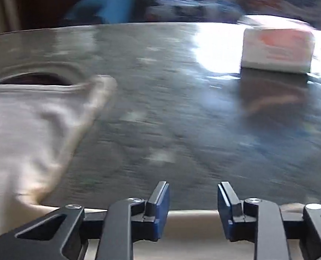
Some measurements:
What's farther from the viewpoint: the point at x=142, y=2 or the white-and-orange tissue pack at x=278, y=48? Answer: the point at x=142, y=2
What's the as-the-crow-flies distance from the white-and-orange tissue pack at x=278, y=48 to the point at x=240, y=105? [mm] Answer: about 117 mm
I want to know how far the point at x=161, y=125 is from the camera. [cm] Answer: about 29.9 cm
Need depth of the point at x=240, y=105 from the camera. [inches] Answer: about 12.4 in
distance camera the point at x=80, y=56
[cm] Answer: about 46.2 cm
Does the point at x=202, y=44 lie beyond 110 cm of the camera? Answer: no
